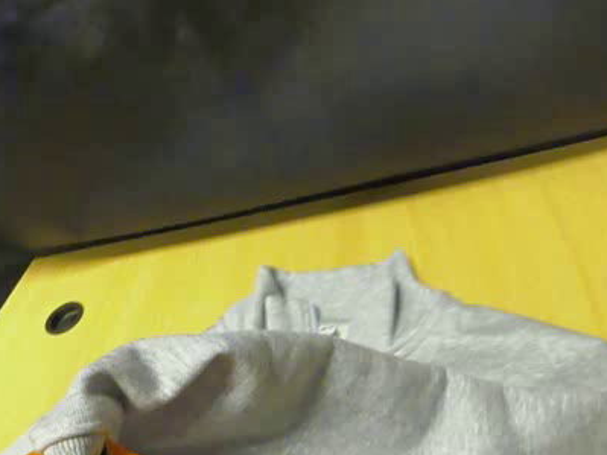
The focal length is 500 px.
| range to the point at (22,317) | 53.6 cm. |
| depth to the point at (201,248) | 55.8 cm. |
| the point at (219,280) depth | 50.6 cm. |
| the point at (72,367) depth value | 44.8 cm. |
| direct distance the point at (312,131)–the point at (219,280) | 19.6 cm. |
